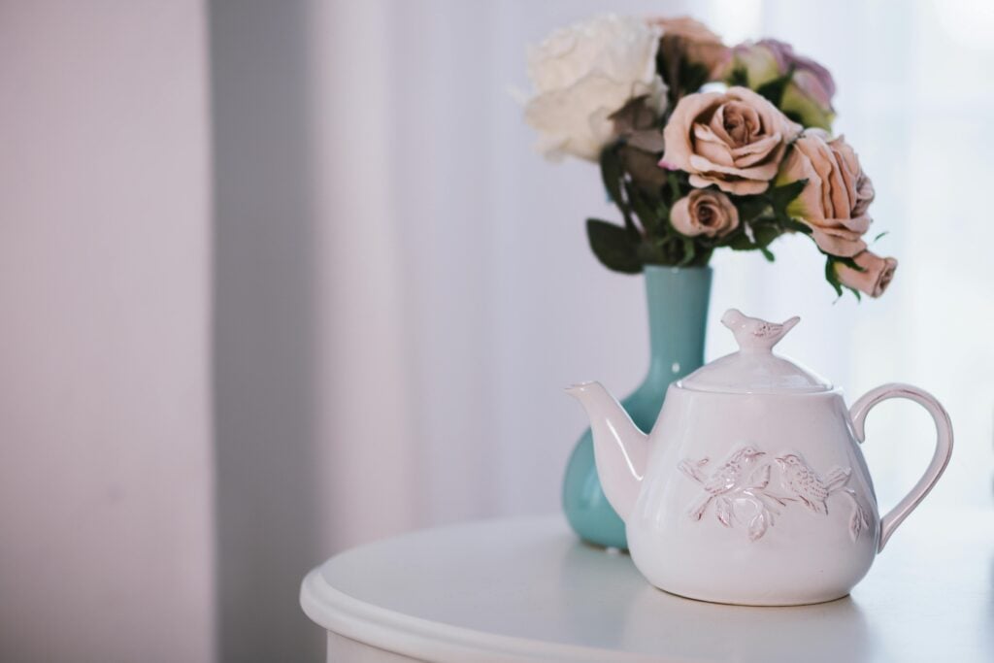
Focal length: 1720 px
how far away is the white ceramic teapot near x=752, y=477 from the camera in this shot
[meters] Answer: 1.028 m.
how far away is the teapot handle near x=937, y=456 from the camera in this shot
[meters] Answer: 1.078 m.
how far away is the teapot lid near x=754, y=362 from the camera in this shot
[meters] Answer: 1.065 m.
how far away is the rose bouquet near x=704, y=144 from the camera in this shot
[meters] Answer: 1.099 m.
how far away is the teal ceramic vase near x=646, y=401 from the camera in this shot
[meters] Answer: 1.210 m.
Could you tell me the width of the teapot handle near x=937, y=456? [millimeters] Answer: 57 mm
